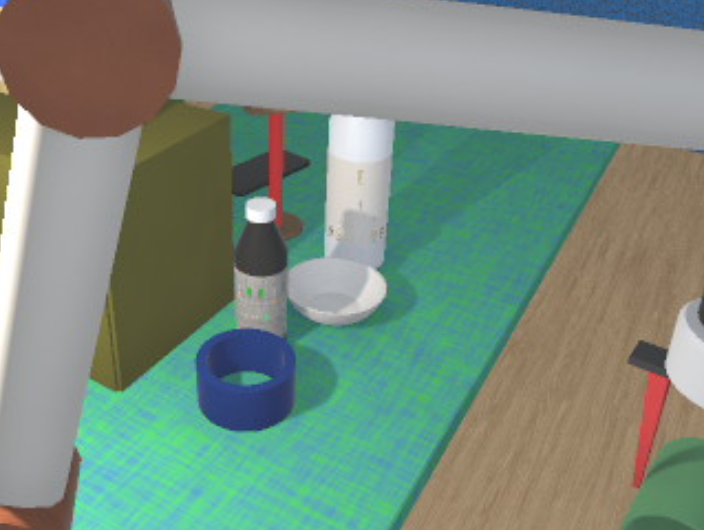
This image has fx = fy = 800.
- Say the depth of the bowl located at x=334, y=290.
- About 95.4 cm
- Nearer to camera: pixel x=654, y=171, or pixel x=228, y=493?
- Pixel x=228, y=493
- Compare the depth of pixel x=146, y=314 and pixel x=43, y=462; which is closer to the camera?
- Pixel x=43, y=462
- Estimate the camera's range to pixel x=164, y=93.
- About 31.3 cm
